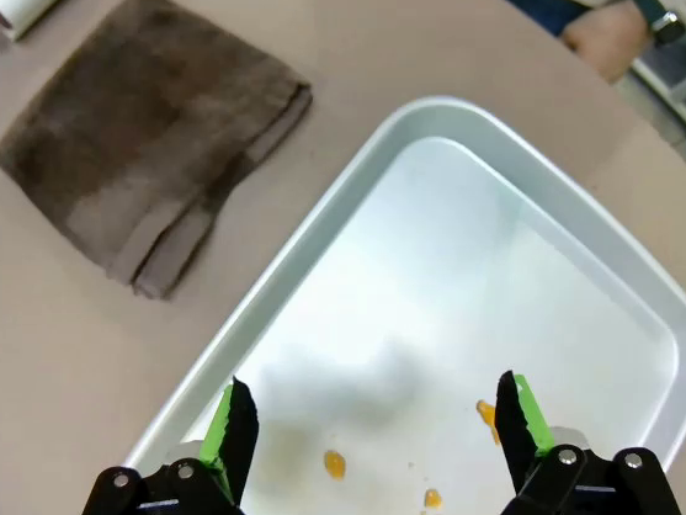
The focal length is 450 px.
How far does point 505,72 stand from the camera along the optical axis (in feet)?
0.950

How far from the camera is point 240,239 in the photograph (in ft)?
0.825

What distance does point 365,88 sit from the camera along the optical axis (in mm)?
275

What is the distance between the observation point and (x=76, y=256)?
0.239 meters

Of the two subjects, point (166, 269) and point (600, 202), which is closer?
point (166, 269)

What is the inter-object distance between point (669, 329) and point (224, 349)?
0.305 metres

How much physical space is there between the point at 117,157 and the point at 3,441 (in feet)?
0.656

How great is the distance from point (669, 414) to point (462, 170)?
0.777ft

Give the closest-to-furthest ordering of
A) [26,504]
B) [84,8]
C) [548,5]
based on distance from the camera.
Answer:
[26,504] < [84,8] < [548,5]

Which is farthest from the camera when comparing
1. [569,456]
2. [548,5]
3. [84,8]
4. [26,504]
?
[548,5]

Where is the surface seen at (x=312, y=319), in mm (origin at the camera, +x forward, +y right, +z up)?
(245, -17, -34)

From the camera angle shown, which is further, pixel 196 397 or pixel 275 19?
pixel 275 19

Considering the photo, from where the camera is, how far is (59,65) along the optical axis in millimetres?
257

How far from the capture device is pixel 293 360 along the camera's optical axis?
24.1 cm

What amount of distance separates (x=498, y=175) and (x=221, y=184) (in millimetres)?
169

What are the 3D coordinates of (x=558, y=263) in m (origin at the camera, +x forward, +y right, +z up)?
(0.268, 0.139, -0.004)

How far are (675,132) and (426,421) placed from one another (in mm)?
1601

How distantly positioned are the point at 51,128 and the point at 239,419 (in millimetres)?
232

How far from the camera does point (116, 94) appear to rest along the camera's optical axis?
0.246 meters

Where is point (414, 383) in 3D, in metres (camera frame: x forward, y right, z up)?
(0.246, 0.040, -0.071)

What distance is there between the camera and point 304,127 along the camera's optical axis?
0.875ft

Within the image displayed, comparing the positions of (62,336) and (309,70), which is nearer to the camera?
(62,336)

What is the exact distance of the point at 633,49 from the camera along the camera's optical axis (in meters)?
0.326
